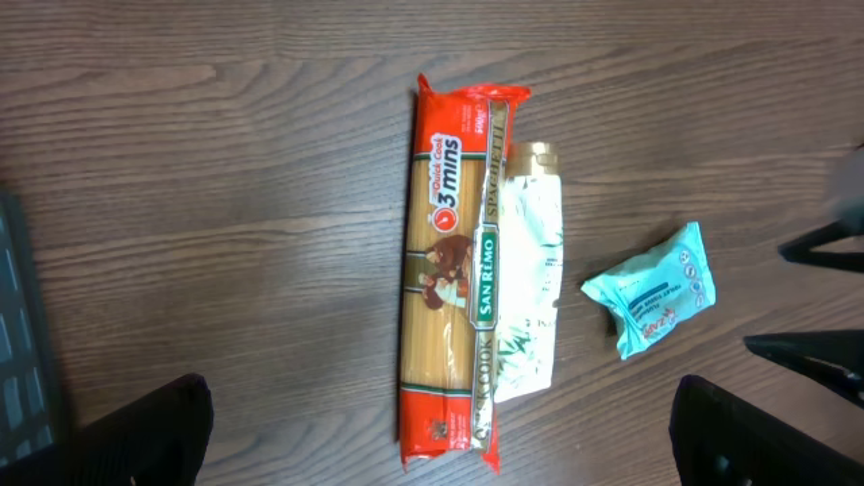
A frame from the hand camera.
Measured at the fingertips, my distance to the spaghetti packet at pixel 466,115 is 11 in.
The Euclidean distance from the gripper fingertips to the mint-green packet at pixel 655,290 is 14 in.
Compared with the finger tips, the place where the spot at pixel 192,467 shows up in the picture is lower.
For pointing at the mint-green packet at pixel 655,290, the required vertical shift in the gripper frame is down.
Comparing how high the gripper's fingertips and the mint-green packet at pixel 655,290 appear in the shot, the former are lower.
